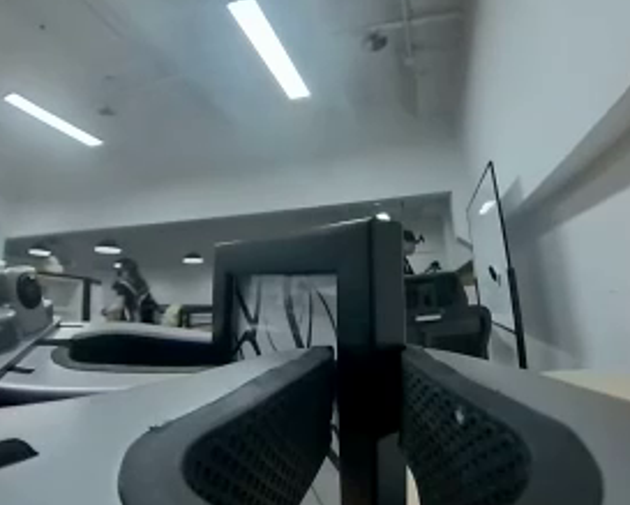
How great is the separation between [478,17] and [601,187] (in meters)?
1.49

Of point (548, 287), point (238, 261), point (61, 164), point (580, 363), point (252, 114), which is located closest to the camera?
point (238, 261)

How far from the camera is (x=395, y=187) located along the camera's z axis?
150.68 inches

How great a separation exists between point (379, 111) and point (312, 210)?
147.3cm

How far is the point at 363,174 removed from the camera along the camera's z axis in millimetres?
3930

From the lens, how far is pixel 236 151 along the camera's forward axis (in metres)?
4.43

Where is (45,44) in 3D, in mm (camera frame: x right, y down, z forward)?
(-2906, -1990, 2783)

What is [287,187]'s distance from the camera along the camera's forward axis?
420.5 centimetres

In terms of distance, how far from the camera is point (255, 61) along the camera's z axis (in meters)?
3.12

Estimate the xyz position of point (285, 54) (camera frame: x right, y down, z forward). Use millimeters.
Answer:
(-261, -1513, 2403)

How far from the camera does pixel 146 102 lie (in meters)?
3.82

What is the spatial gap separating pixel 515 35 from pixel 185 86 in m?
3.43

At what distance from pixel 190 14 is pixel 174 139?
240.5 centimetres

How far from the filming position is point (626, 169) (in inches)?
33.51

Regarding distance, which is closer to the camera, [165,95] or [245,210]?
[165,95]

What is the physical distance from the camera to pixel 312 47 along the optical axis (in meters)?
2.85

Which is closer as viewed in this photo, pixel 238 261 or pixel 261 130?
pixel 238 261

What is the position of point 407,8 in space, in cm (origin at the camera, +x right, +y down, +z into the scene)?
(66.0, -178.9, 209.6)

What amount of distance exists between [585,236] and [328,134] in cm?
328.3

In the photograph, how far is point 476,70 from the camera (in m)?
2.13

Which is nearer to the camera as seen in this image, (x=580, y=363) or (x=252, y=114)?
(x=580, y=363)

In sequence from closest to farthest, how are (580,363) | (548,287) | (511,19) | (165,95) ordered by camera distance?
(511,19)
(580,363)
(548,287)
(165,95)

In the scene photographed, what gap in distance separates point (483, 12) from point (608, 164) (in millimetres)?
1355
